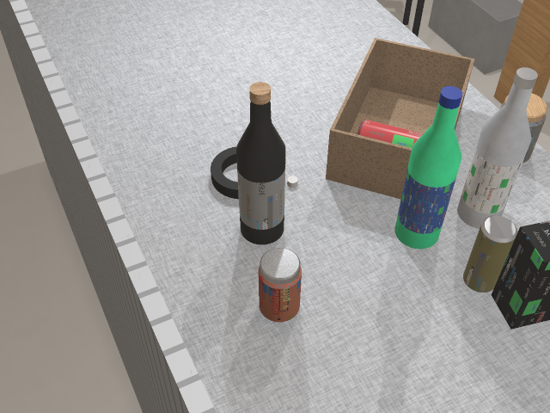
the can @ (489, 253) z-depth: 1.00 metres
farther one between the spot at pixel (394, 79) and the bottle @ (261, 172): the spot at pixel (394, 79)
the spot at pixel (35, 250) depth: 2.24 metres
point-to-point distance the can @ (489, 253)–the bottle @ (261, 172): 0.36 metres
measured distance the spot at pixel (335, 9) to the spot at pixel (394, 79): 0.34 metres
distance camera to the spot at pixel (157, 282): 1.08 metres
